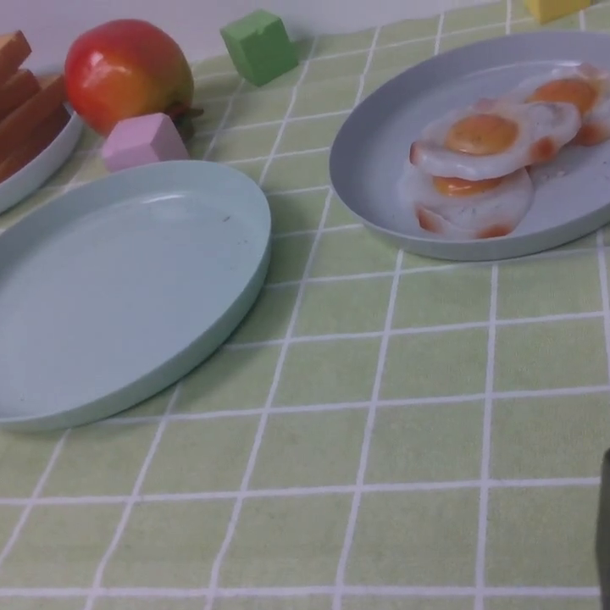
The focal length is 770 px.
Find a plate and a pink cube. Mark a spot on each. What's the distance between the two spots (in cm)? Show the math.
Plate: pixel (108, 291), depth ≈ 41.5 cm
Pink cube: pixel (142, 142), depth ≈ 45.2 cm
Gap across the image ≈ 8.9 cm
Depth gap = 45.2 - 41.5 = 3.7 cm
Distance = √(gap across the image² + depth gap²) = √(8.9² + 3.7²) = 9.6 cm
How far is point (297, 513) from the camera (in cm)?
28.8
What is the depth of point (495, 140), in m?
0.386
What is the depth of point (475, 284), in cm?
35.0
